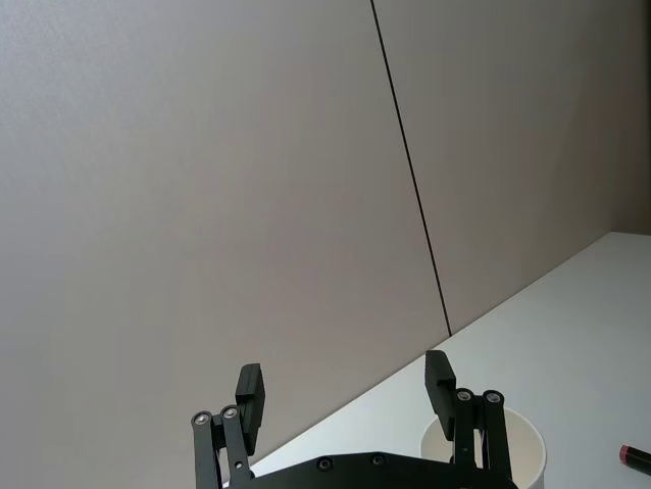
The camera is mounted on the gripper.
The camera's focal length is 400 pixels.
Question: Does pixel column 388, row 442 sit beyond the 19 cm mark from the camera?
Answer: yep

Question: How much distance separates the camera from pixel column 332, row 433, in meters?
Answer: 0.497 m

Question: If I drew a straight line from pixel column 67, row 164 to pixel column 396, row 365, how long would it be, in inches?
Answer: 18.2 in

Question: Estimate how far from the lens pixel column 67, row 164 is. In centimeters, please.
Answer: 36.0 cm

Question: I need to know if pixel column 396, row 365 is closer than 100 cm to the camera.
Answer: yep

